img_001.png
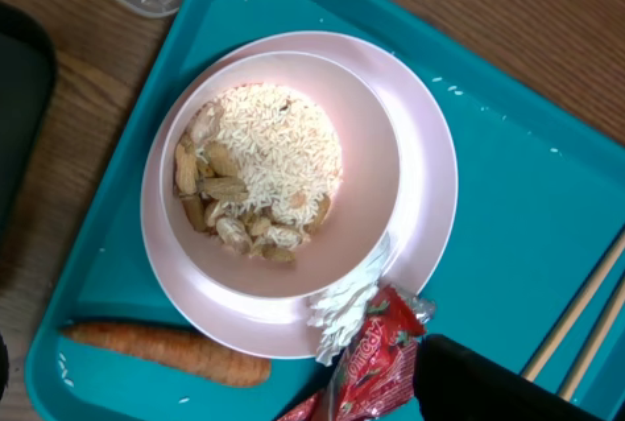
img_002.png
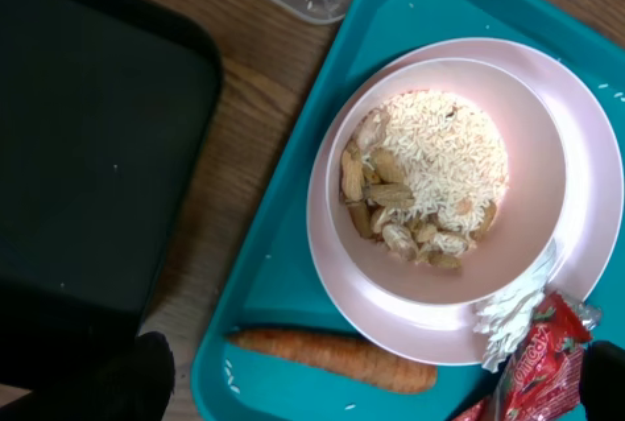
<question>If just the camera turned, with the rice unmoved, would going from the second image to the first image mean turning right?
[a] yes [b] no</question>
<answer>a</answer>
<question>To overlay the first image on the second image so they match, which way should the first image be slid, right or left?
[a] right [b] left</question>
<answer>a</answer>
